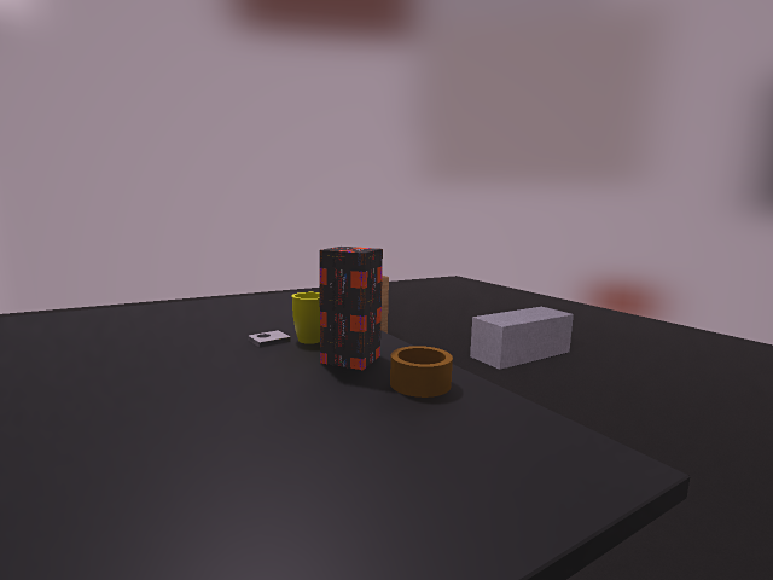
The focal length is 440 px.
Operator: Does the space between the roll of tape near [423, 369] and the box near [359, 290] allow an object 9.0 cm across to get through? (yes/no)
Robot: no
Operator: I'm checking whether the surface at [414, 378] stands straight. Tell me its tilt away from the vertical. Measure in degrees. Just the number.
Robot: 0
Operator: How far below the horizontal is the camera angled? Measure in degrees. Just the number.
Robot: 11
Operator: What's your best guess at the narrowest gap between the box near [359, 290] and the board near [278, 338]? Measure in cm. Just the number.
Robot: 11.6
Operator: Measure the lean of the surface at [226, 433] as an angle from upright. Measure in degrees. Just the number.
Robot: 90
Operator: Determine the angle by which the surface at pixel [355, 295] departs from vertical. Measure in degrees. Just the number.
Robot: 0
